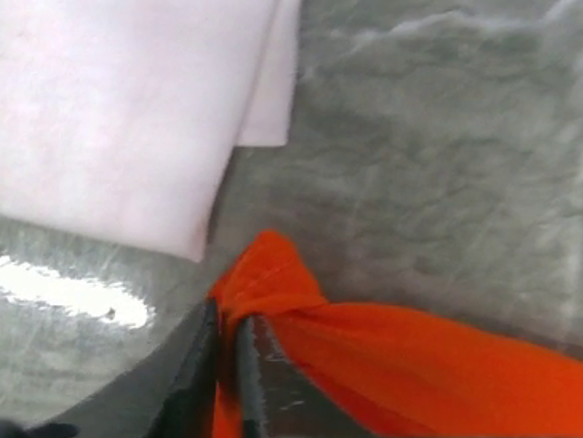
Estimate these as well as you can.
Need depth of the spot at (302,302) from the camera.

Depth: 17.3 cm.

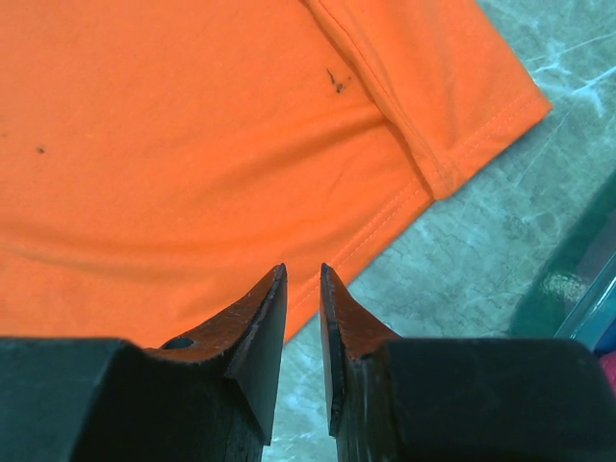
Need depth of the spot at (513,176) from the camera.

Depth: 23.4 cm.

